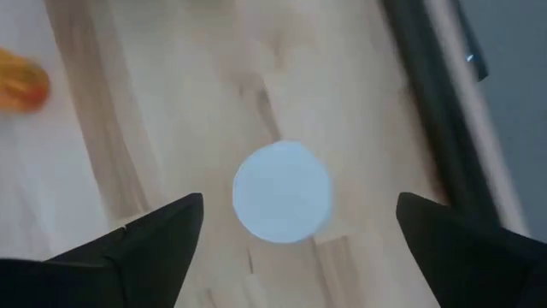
depth at the spot at pixel (x=461, y=188) (millimetres): 177
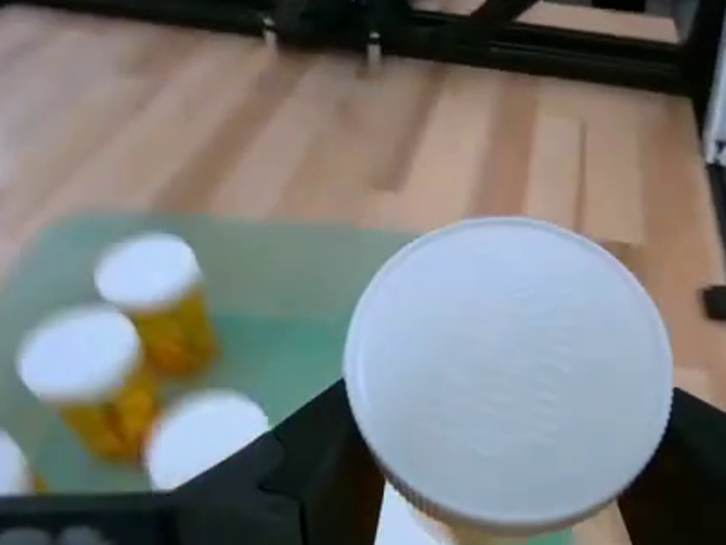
depth at the spot at pixel (x=294, y=138) (millimetres): 503
